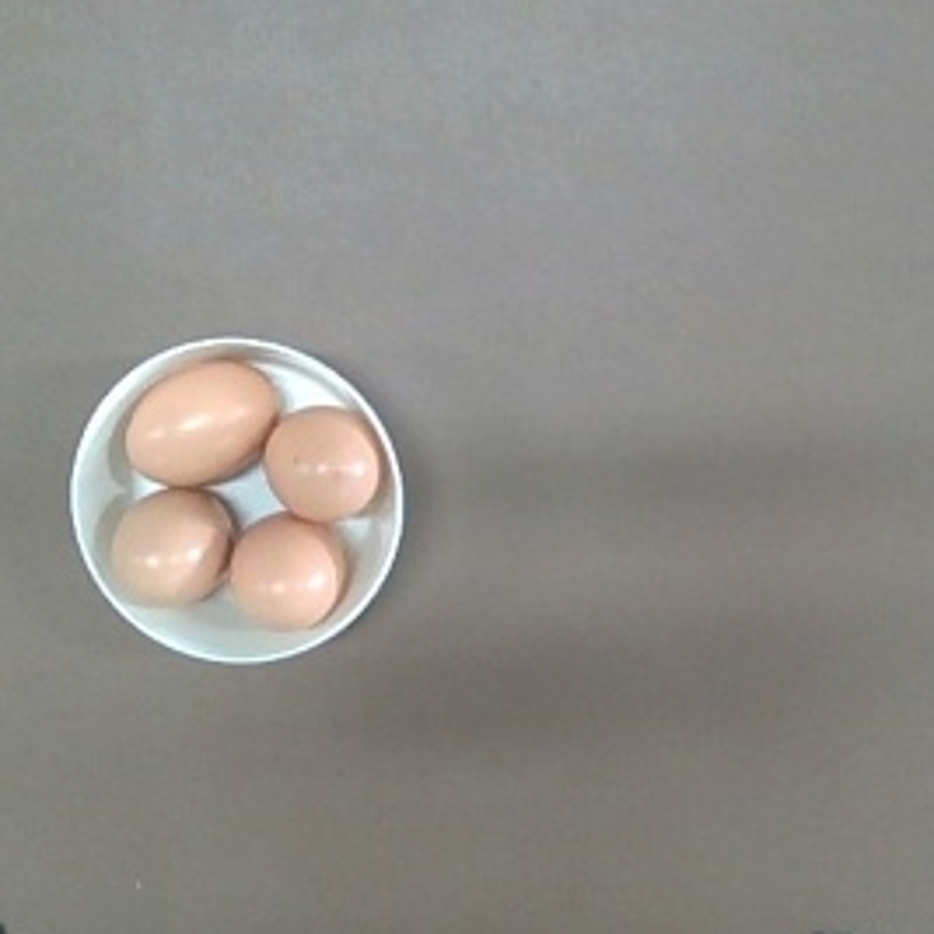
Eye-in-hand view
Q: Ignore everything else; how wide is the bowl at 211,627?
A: Probably around 0.121 meters.
